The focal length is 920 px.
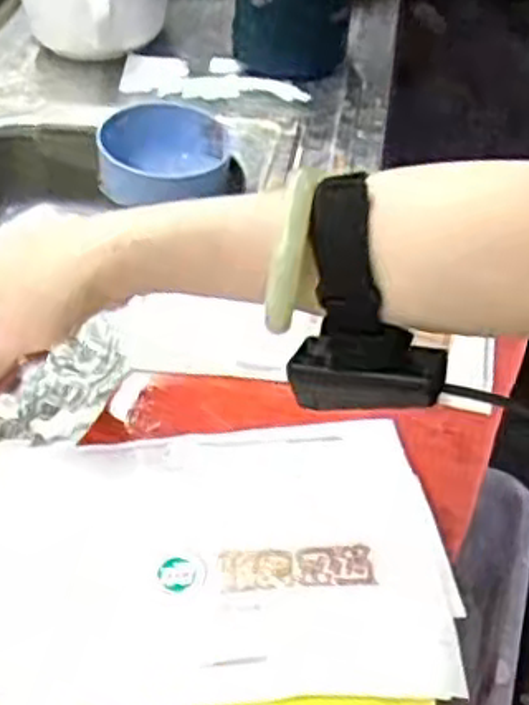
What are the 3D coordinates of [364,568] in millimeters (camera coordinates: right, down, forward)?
(48, 105, 450)

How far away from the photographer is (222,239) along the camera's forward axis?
1.387 feet

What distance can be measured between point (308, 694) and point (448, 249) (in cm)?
20.0

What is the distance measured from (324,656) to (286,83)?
616mm

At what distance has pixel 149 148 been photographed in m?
0.783

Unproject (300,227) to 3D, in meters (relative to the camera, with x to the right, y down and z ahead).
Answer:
(0.015, -0.054, 0.406)

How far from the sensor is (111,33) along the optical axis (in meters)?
0.867

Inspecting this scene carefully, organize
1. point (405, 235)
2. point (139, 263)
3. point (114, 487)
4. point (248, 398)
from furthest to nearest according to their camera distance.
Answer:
1. point (248, 398)
2. point (114, 487)
3. point (139, 263)
4. point (405, 235)

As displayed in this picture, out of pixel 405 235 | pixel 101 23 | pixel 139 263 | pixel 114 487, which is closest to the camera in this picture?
pixel 405 235

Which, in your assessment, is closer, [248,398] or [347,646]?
[347,646]

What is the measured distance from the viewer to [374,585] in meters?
0.443

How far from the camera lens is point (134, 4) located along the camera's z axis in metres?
0.882

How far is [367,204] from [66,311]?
0.159m

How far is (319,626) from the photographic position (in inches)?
16.75

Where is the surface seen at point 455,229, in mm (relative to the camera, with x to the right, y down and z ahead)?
(78, -50, 386)

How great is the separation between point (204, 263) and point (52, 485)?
148mm

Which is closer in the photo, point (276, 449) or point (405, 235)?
point (405, 235)

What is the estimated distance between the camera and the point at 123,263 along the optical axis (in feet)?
1.429

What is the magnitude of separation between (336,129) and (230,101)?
110 millimetres

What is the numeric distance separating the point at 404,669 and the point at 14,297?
259mm

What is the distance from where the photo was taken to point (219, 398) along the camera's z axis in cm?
54.8

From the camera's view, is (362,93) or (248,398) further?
(362,93)

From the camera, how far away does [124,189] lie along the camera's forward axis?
2.426ft
